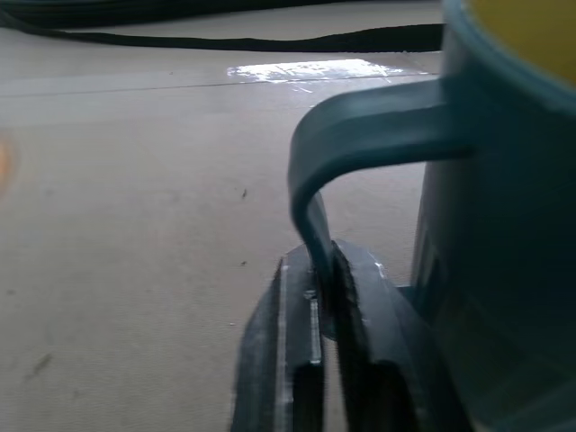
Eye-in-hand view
What's the distance from my viewpoint to point [15, 225]? Answer in a sentence.
The range from the camera to point [15, 225] is 14.9 cm.

What's the distance from my viewpoint to point [289, 270]? Answer in a sentence.
The range from the camera to point [289, 270] is 7.8 cm.

What's the distance from my viewpoint to point [210, 297]? Answer in a sentence.
The range from the camera to point [210, 297] is 12.3 cm.

